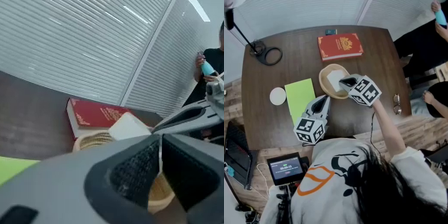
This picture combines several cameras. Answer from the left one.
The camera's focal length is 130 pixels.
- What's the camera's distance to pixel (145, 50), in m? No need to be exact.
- around 0.76 m
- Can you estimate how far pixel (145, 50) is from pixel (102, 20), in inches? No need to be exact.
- around 13 in
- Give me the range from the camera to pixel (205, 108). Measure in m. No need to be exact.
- around 0.16 m
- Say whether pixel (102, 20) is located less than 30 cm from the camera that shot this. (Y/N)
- N
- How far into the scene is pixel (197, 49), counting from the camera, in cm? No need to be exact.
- around 91 cm
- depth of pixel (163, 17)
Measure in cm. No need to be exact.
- around 66 cm
